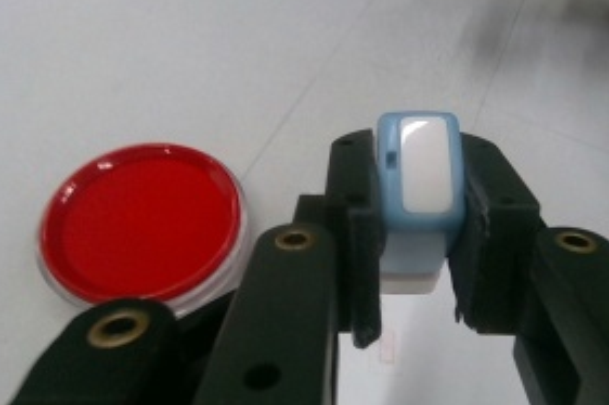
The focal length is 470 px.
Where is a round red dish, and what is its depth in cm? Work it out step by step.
Pixel: (139, 221)
Opposite edges: (42, 217), (247, 236)
Apparent size = √((247 - 42)² + (236 - 217)²) = 206 px
Real size ≈ 7.8 cm
Depth = focal length · real size / apparent size = 470 · 7.8 / 206 = 17.8 cm
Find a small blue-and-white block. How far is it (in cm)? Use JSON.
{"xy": [417, 183], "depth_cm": 9.5}
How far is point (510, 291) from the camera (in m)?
0.089
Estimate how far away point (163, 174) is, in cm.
20.1
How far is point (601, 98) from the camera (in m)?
0.284
